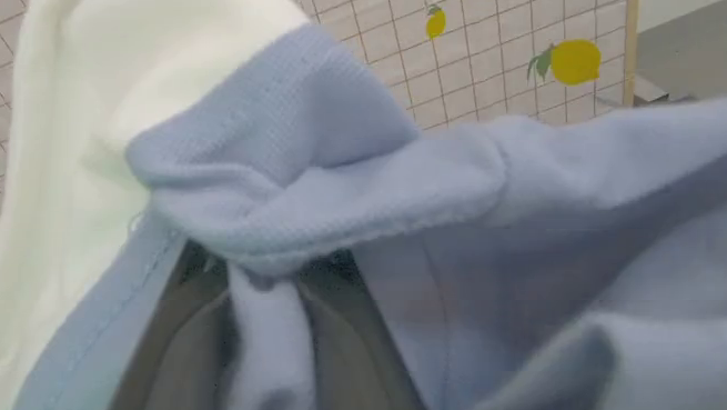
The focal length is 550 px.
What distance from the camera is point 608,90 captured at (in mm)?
974

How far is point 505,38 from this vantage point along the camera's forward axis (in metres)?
0.84

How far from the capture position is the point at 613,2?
0.87m

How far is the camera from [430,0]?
0.77 m

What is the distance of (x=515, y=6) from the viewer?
81.6 cm
